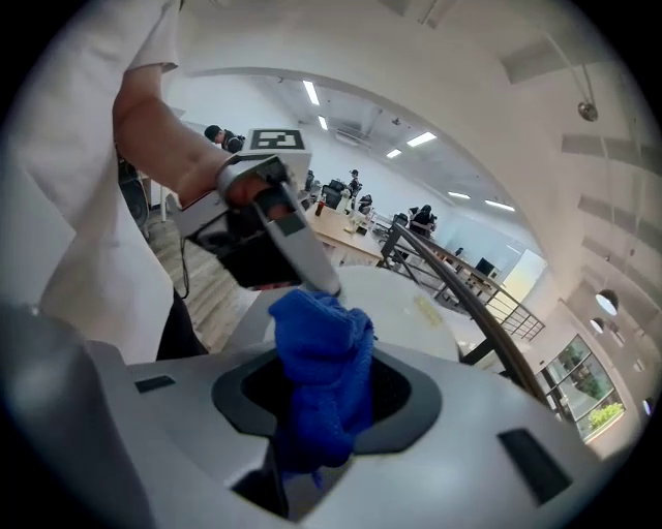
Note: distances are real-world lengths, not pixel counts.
- How much distance lies between the spot at column 207, row 265 and the spot at column 298, row 380, point to point? Use a full sentence.
- As the crow flies, the spot at column 207, row 265 to the spot at column 298, row 380 is 7.3 feet.
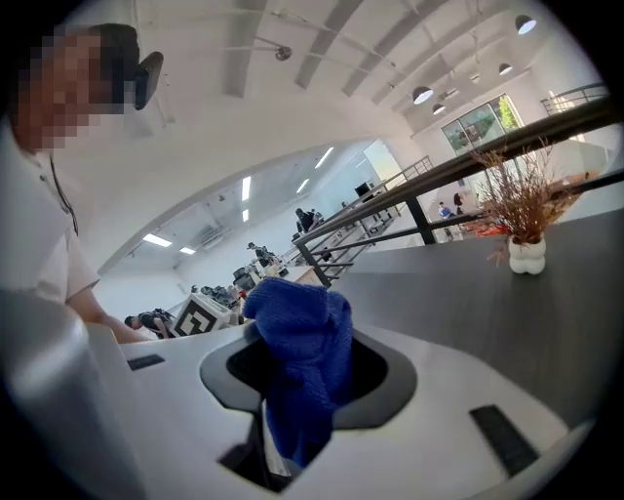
- How much distance lies between the spot at column 242, row 138 and the cloth near column 298, row 356, point to point? Use a full sentence.
- As the crow flies, the spot at column 242, row 138 to the cloth near column 298, row 356 is 8.0 feet.
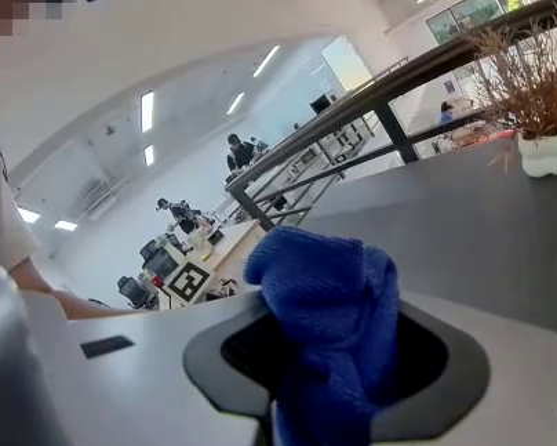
- How much distance lies between the spot at column 159, row 250 and the spot at column 506, row 195, point to point? Use a full sentence.
- As the crow flies, the spot at column 159, row 250 to the spot at column 506, row 195 is 10.3 feet.
